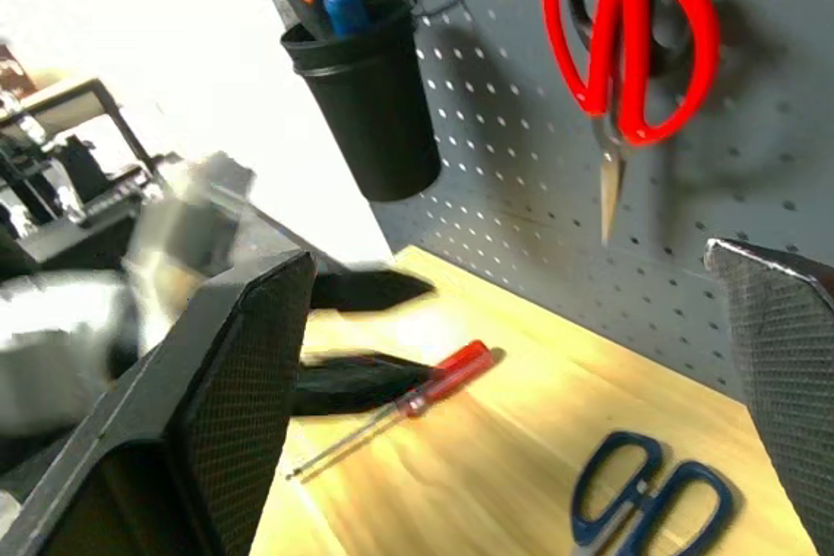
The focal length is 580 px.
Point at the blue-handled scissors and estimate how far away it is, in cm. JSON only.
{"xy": [590, 534], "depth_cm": 32.5}
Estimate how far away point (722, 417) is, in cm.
35.6
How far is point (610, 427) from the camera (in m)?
0.380
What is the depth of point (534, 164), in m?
0.416
